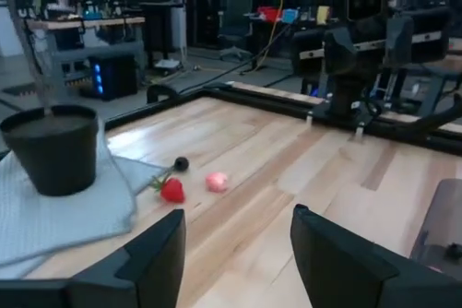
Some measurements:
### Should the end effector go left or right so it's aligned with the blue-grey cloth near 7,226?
Left.

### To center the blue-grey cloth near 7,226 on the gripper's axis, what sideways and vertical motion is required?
25.3 cm to the left; 13.1 cm down.

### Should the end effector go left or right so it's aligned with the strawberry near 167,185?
Left.

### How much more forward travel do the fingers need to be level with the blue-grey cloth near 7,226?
About 21.4 cm.

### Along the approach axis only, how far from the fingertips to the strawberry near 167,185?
About 27.9 cm.

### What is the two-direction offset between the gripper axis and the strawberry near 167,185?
6.8 cm to the left; 10.6 cm down.

